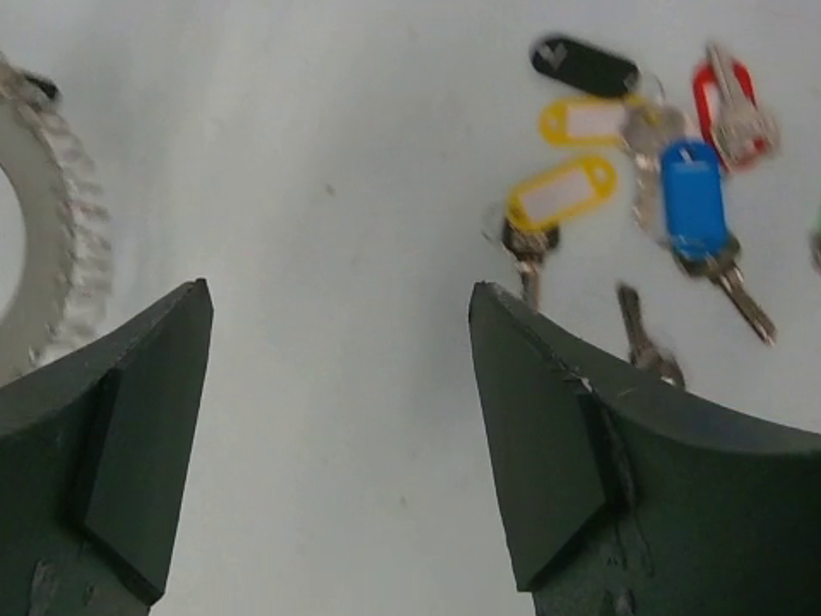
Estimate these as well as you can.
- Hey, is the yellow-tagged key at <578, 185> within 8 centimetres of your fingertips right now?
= No.
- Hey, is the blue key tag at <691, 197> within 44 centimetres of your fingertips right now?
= Yes.
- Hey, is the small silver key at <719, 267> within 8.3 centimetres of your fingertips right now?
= No.
